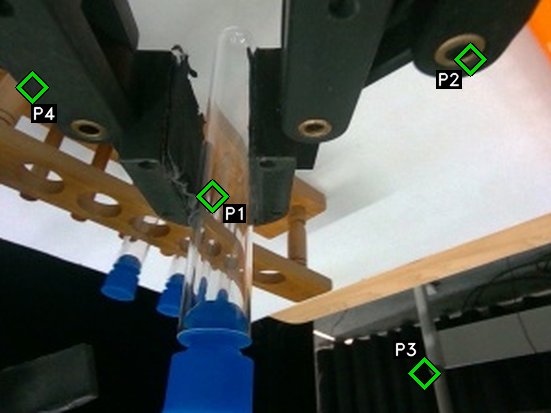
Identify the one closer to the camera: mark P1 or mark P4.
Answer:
mark P4
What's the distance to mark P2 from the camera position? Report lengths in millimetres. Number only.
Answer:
62
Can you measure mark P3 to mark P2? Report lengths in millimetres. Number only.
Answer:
2301
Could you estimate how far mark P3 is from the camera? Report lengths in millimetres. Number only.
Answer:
2062
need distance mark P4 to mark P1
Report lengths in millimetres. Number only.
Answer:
36
